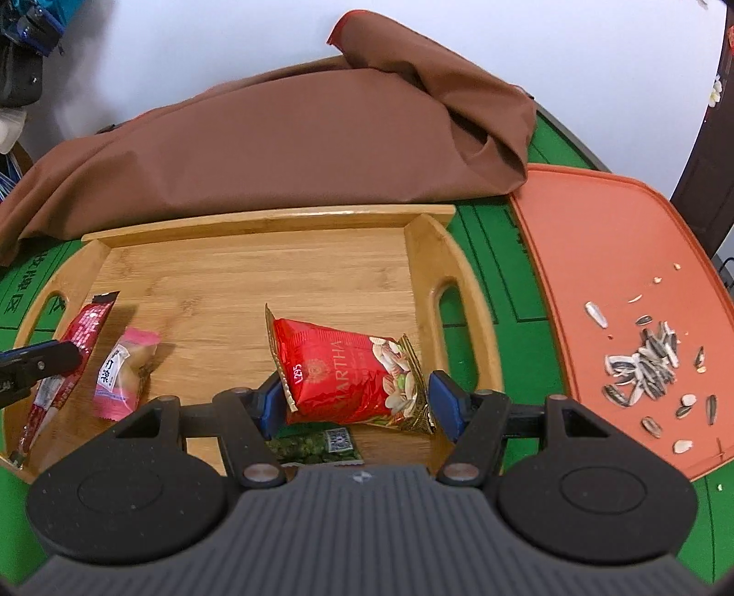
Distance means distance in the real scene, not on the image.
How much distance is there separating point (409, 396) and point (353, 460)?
4.8 cm

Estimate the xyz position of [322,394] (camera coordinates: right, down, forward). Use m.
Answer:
(-0.017, 0.044, 0.140)

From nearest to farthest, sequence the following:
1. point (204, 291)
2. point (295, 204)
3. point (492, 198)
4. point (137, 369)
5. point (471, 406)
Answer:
1. point (471, 406)
2. point (137, 369)
3. point (204, 291)
4. point (295, 204)
5. point (492, 198)

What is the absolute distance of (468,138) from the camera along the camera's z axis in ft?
1.162

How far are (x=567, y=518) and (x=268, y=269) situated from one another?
0.807 feet

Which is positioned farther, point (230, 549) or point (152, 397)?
point (152, 397)

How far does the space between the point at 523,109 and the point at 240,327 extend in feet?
1.228

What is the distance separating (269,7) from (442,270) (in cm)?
71.9

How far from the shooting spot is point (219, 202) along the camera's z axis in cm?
29.2

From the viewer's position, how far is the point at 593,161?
1.250 feet

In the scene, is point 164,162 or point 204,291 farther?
point 164,162

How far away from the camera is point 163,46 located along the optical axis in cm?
55.6

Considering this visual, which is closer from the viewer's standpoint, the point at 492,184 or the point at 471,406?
the point at 471,406

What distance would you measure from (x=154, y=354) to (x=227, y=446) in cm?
18.5

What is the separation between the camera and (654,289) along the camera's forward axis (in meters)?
0.233

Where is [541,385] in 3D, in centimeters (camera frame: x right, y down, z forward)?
(11.8, 6.2, 19.8)

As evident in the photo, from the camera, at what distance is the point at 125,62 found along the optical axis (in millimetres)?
562

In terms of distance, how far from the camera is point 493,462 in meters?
0.061

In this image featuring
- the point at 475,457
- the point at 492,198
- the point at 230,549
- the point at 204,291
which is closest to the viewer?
the point at 230,549

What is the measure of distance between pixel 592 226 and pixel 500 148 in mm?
128

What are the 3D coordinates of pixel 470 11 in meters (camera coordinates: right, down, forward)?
(0.237, -0.613, 0.534)

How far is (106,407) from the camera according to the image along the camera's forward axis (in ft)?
0.537

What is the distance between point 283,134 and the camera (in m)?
0.318
